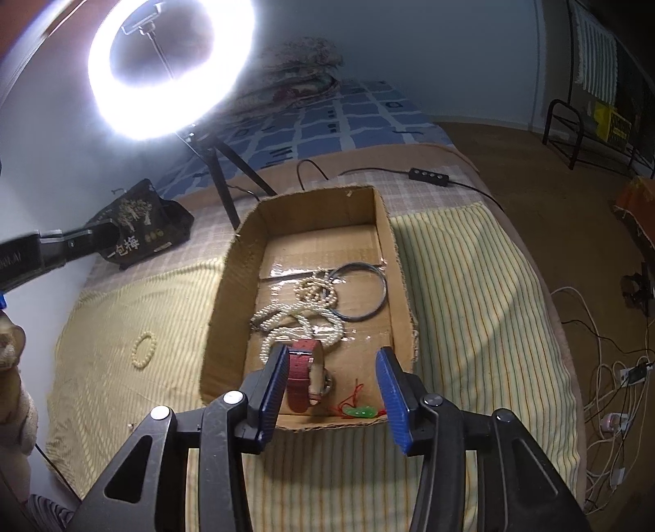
[request] Depth estimate for the point at [144, 292], please.
[reply] 14.4 inches
[request] please estimate depth for the red leather-strap watch
[reply] 7.0 inches
[request] At which pixel can you see the striped yellow blanket, and how far away, in inches?
[reply] [471, 307], 9.5 inches
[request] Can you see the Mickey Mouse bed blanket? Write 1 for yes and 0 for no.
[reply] 0
